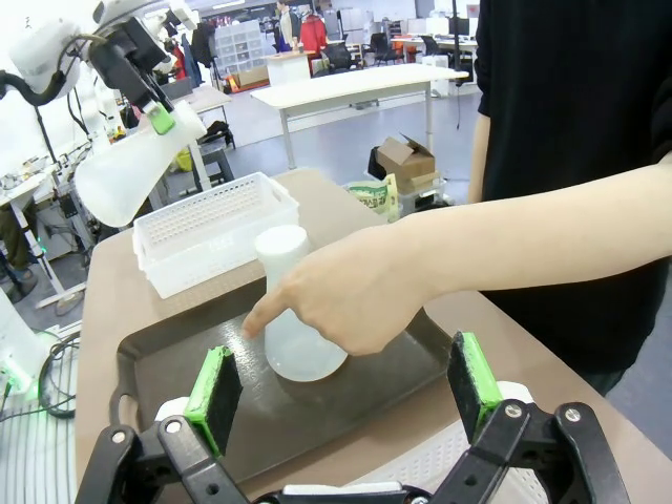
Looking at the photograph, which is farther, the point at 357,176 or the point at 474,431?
the point at 357,176

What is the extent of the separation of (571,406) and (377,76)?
2313 millimetres

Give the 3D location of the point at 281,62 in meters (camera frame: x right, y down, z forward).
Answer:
(-0.744, -2.692, 4.607)

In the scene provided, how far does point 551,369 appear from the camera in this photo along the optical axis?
0.390 m

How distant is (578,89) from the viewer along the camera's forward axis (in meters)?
0.318

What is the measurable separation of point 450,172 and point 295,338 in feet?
8.975

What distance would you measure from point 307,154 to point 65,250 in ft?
7.634

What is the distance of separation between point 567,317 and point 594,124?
0.859 ft

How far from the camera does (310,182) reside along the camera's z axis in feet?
2.921

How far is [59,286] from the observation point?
2006mm

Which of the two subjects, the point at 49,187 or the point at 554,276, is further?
the point at 49,187

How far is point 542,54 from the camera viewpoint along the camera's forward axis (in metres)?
0.335

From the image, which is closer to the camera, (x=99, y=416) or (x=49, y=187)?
(x=99, y=416)

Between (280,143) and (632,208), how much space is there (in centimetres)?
397.3

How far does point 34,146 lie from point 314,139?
8.838 feet

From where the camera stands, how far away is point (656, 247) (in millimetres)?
224

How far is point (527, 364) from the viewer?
40.2 centimetres

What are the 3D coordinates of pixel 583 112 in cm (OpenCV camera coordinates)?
(26.3, -16.0, 32.5)

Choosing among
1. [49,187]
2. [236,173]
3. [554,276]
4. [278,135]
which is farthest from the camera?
[278,135]

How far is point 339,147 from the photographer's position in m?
3.543

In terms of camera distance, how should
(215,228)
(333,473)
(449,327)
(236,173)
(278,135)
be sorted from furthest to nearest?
(278,135) > (236,173) > (215,228) > (449,327) > (333,473)

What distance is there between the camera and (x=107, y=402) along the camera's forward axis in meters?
0.432

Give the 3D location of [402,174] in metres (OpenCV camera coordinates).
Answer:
(0.382, -0.510, 2.158)
